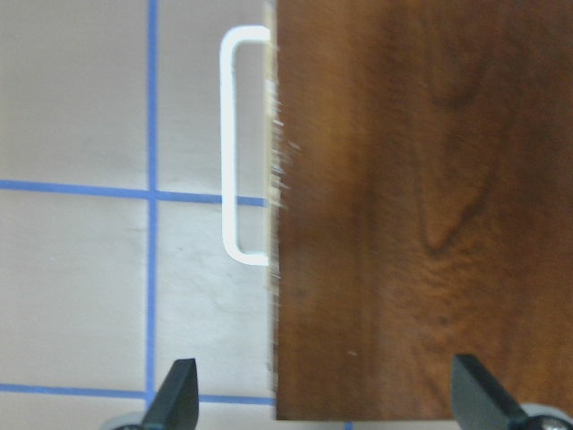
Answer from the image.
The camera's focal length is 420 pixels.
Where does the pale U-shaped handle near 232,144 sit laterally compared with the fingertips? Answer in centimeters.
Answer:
left 7.7cm
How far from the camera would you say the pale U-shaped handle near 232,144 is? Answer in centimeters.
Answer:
45.6cm
